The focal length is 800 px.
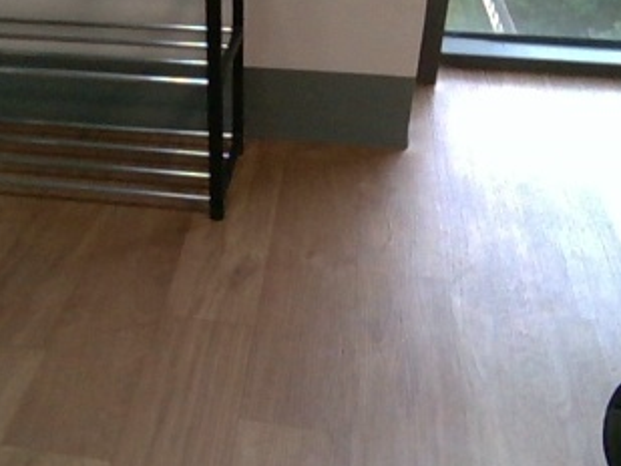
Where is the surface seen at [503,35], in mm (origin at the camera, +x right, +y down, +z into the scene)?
(380, -396, 1651)

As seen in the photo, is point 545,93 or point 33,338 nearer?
point 33,338

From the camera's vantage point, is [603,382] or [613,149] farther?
[613,149]

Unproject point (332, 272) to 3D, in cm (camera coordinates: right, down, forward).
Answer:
(2.5, 4.8, 100.8)

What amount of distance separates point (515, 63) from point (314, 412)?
1067 millimetres

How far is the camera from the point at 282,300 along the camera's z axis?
0.952 metres

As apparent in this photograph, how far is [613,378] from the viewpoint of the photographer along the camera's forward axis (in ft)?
2.874

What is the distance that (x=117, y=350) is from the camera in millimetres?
852

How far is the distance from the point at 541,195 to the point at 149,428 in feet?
2.307

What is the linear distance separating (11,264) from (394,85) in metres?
0.666

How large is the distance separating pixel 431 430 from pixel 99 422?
32.1cm

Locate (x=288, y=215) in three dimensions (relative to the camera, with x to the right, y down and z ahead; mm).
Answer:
(-33, -24, 1117)

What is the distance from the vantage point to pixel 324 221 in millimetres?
1112

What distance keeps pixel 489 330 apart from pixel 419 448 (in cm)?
21.0

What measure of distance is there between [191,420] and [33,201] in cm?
48.6

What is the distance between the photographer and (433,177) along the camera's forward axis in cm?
123.9

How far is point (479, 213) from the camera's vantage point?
115.2 cm

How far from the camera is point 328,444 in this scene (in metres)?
0.765

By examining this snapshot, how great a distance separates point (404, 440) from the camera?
2.554ft

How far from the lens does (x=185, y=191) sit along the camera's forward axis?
116.6cm
